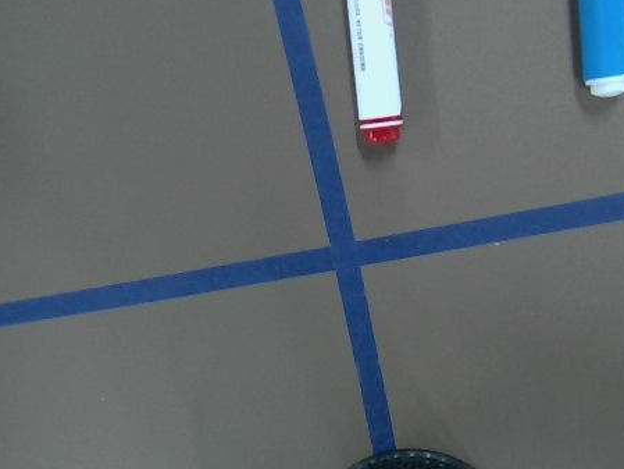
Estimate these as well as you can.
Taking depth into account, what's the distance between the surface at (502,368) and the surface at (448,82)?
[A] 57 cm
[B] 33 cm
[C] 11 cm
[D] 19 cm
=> C
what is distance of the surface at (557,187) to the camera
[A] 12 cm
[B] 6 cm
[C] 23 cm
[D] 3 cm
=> C
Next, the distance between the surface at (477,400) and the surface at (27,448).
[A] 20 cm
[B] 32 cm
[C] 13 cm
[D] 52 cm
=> A
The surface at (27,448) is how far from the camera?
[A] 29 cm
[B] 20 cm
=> A
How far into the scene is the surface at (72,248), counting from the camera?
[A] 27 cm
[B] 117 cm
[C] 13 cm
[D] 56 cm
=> A
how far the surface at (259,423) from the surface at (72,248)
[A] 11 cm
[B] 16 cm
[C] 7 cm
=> A
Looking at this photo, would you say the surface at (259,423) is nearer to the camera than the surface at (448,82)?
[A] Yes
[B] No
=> B
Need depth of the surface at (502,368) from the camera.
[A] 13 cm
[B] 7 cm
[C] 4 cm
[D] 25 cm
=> D
